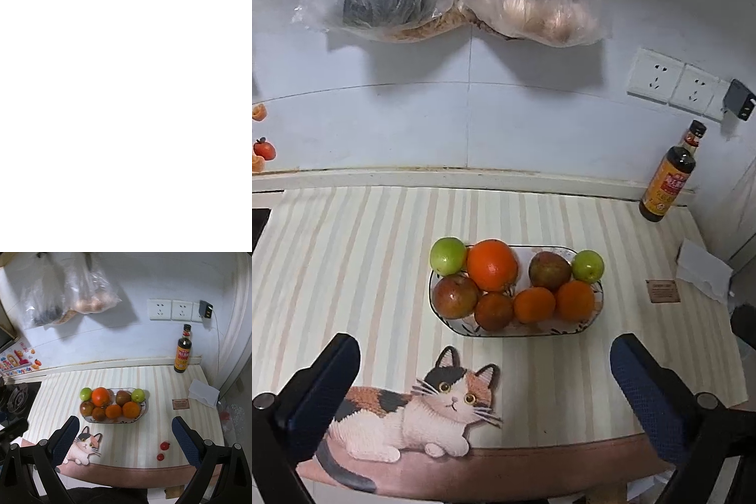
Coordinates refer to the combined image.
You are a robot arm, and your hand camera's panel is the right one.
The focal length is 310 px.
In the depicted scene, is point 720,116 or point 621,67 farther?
point 720,116

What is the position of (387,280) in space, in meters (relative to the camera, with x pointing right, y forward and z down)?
(-0.188, 0.473, 0.046)

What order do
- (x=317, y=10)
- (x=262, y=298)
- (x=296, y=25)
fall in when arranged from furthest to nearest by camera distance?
(x=262, y=298) → (x=296, y=25) → (x=317, y=10)

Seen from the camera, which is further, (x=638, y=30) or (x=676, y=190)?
(x=676, y=190)

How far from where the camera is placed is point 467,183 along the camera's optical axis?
0.593 m

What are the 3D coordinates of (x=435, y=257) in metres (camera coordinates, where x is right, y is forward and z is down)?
(-0.097, 0.429, 0.009)

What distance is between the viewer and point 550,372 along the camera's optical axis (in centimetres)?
42.2

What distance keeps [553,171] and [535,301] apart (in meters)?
0.292

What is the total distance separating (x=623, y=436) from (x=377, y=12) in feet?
2.048

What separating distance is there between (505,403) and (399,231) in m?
0.342

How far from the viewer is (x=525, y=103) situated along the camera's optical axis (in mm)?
463

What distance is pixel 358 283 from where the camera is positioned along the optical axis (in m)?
0.461

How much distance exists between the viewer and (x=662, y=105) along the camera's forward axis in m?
0.450

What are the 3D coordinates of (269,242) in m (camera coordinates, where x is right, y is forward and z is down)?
(-0.459, 0.476, -0.017)

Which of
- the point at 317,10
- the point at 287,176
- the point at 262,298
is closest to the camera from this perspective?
the point at 317,10

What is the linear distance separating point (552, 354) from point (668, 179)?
391 mm

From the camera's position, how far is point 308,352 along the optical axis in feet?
1.257

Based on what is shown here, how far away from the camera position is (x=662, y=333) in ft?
1.549

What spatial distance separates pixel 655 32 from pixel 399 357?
0.623 metres

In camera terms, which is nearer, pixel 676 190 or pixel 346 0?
pixel 346 0

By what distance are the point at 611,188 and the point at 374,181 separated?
493 millimetres

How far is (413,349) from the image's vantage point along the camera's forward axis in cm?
41.7

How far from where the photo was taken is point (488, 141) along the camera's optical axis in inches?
20.66
